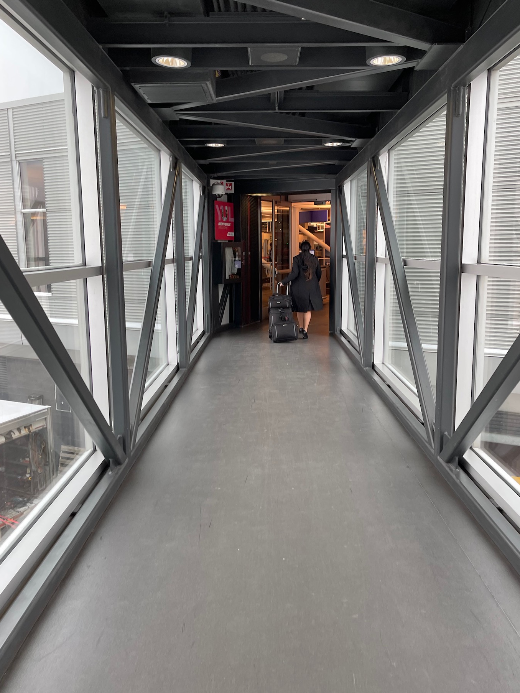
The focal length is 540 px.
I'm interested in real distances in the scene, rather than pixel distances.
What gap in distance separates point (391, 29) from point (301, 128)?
246 centimetres

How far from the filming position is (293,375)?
21.8 ft

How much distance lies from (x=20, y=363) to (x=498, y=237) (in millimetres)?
2800

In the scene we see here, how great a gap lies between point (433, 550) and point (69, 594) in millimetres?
1763

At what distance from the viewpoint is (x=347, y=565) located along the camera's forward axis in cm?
265

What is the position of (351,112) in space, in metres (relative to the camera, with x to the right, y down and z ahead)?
(0.98, -2.49, 5.67)

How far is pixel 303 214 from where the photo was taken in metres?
14.2

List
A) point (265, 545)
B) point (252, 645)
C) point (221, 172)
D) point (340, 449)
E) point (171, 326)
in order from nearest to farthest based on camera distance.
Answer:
point (252, 645)
point (265, 545)
point (340, 449)
point (171, 326)
point (221, 172)

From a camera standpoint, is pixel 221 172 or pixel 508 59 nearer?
pixel 508 59

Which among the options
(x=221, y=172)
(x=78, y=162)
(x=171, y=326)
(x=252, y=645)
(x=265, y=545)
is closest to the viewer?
(x=252, y=645)

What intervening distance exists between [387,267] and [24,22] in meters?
4.49

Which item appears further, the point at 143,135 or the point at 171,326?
the point at 171,326

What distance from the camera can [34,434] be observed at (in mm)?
2822

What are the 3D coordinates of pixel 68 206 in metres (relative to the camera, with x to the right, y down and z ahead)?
(-1.18, -0.87, 3.31)

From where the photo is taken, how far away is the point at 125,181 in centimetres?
450

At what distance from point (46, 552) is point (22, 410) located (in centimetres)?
69

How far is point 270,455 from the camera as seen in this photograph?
4.08 meters

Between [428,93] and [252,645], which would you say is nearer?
[252,645]

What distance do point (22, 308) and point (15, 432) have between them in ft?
2.26

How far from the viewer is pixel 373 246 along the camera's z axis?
622cm

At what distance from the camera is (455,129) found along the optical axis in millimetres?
3339

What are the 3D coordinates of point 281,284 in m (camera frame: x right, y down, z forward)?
(0.38, -1.10, 9.49)

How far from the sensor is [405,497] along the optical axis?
3.35 meters
